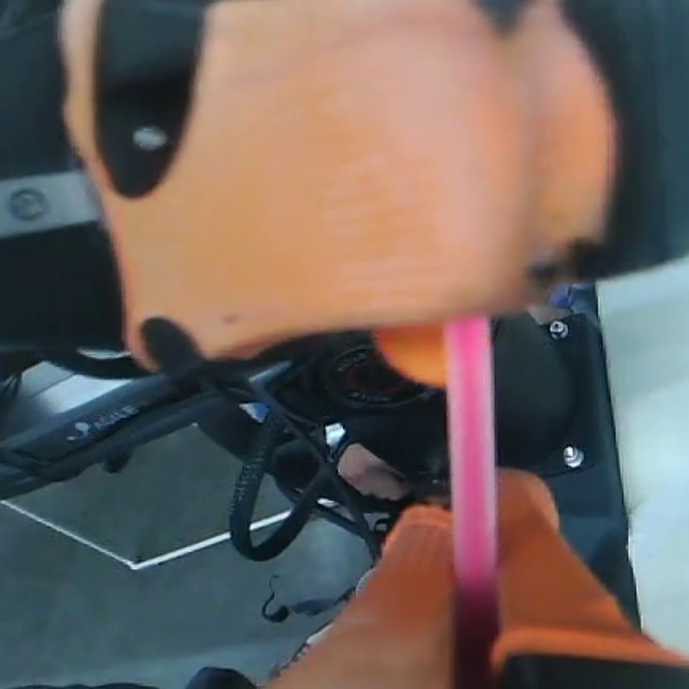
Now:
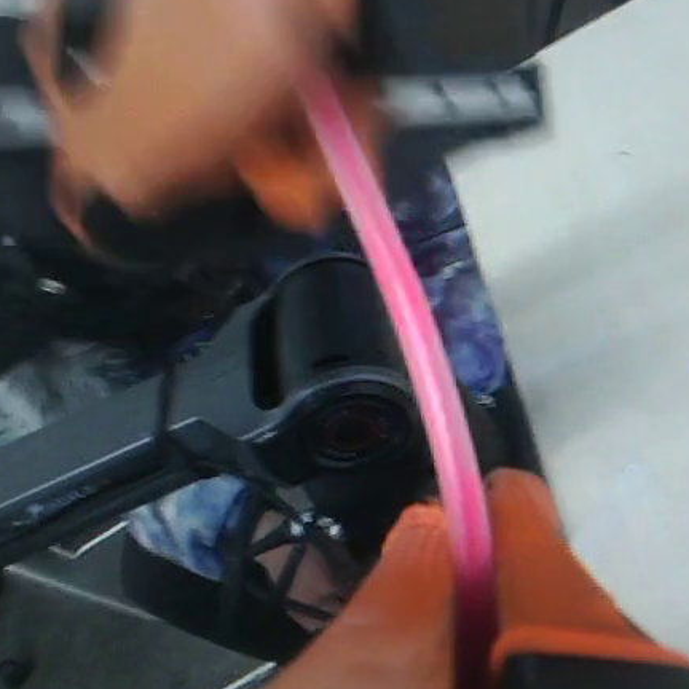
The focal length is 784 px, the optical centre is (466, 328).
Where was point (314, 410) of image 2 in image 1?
[334, 352]
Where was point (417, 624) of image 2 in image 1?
on the gripper
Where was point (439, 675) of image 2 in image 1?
on the gripper
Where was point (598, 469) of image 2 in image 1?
[679, 437]
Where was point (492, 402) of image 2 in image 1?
[563, 331]
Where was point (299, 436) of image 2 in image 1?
[315, 375]
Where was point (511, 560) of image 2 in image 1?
on the gripper
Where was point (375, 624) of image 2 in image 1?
on the gripper
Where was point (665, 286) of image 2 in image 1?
out of view
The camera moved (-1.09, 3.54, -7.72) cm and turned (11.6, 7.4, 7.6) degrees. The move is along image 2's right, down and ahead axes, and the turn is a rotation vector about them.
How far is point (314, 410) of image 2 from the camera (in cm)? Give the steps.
In image 1: (334, 352)
Lens distortion: small
Without the rotation = (334, 352) rotated by (-11.6, -7.4, -7.6) degrees = (237, 543)
Shift in y = 543 - 410 = 133 px
Pixels from centre = 543 - 328 = 215 px
Depth = (focal length * move down - pixels from centre * move ahead) / shift = (784 * 3.54 - 215 * (-7.72)) / 133 = (2775.36 - (-1659.8)) / 133 = 4435.16 / 133 = 33.3 cm
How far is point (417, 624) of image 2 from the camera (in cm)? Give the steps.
In image 1: it moves with the camera, so can't triangulate
Estimated depth ~ 7.8 cm
